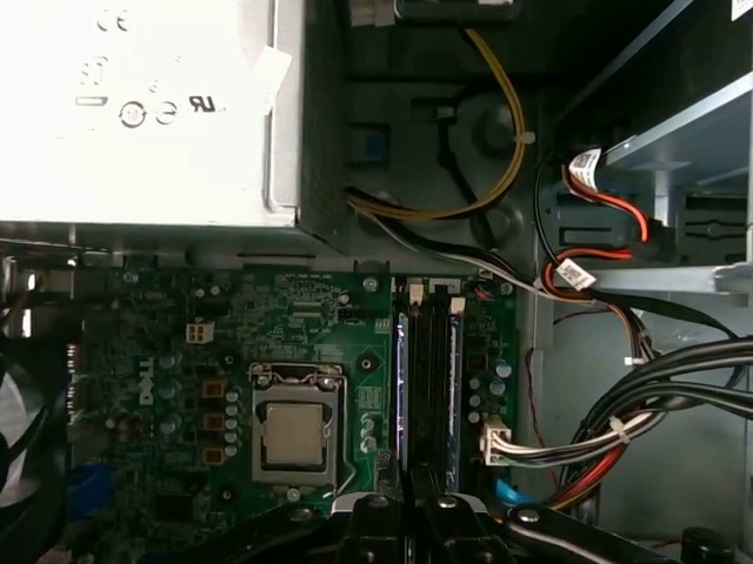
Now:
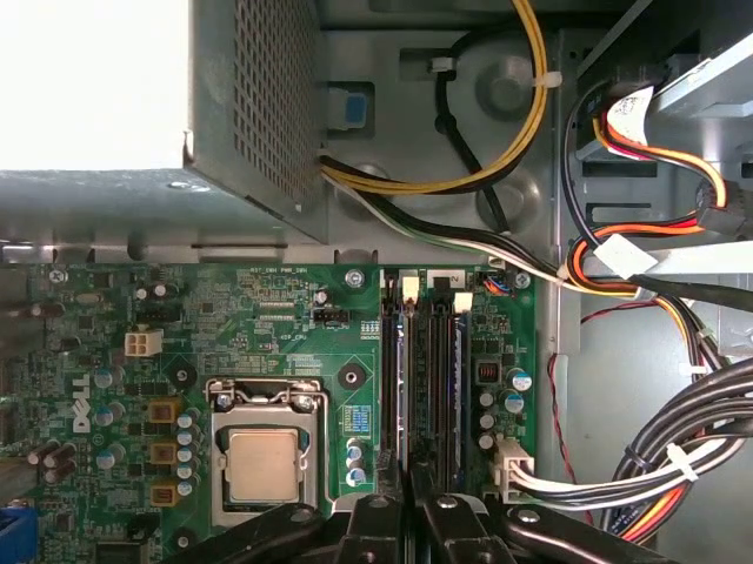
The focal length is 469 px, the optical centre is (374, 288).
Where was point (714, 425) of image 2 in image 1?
[646, 402]
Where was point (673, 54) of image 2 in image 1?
[615, 125]
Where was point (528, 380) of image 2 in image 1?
[509, 368]
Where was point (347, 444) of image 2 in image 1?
[362, 418]
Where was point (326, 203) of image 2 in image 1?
[348, 222]
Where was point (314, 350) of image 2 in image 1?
[337, 341]
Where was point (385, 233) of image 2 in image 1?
[395, 247]
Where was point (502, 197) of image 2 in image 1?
[492, 220]
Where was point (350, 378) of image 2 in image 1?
[365, 365]
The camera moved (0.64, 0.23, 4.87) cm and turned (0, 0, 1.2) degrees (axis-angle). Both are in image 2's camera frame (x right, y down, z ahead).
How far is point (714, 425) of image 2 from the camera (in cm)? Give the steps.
In image 1: (646, 402)
Lens distortion: small
With the camera's turn undone = (646, 402) rotated by (0, 0, -1.2) degrees = (648, 396)
Parallax in x = 648 − 714 = -66 px
Pixels from centre = 648 − 374 = 274 px
Depth = (focal length × move right − pixels from centre × move ahead) ÷ parallax = (469 × 0.64 − 274 × 4.87) ÷ (-66) = (300.16 − 1334.38) ÷ (-66) = -1034.22 ÷ (-66) = 15.7 cm
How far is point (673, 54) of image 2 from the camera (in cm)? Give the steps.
In image 1: (615, 125)
Lens distortion: small
With the camera's turn undone = (615, 125) rotated by (0, 0, -1.2) degrees = (612, 120)
Parallax in y = 120 − 54 = 66 px
Pixels from centre = 120 − 288 = -168 px
Depth = (focal length × move down − pixels from centre × move ahead) ÷ parallax = (469 × 0.23 − (-168) × 4.87) ÷ 66 = (107.87 − (-818.16)) ÷ 66 = 926.03 ÷ 66 = 14.0 cm
